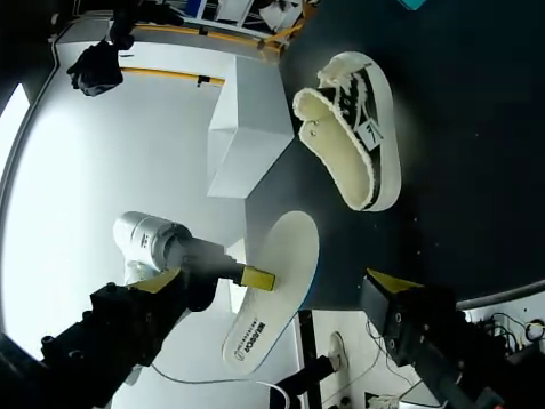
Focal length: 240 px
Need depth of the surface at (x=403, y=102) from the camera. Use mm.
approximately 273 mm
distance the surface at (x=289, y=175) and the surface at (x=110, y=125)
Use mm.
approximately 1732 mm
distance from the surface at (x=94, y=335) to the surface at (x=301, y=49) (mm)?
approximately 669 mm
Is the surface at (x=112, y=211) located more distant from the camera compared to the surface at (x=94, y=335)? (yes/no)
yes
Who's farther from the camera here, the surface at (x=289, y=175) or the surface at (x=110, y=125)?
the surface at (x=110, y=125)
